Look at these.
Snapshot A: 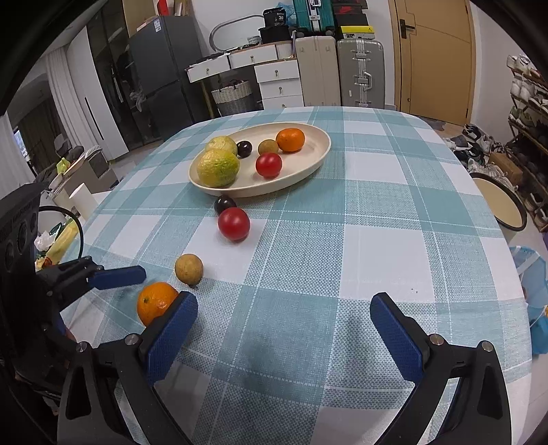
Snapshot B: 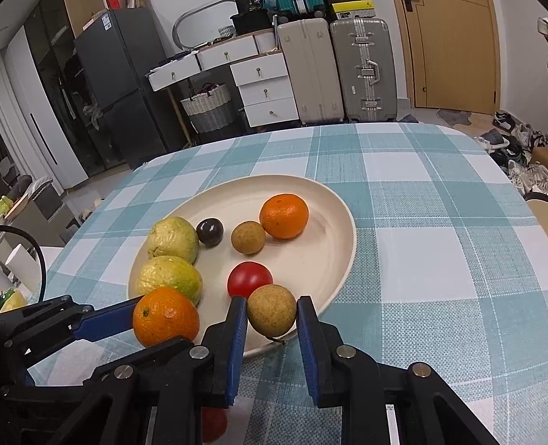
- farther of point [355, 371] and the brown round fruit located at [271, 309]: The brown round fruit located at [271, 309]
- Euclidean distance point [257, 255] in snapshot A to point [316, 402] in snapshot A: 0.123m
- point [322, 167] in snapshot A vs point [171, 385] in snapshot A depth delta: 0.144m
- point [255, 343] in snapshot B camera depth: 0.143m
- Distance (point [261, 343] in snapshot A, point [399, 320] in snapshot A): 0.088m
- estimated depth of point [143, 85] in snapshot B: 1.470m
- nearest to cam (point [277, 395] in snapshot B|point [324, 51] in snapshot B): Point [277, 395] in snapshot B
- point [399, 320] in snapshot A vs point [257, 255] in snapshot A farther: Point [257, 255] in snapshot A
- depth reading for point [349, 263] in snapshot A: 0.157m
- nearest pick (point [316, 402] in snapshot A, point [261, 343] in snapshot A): Point [316, 402] in snapshot A
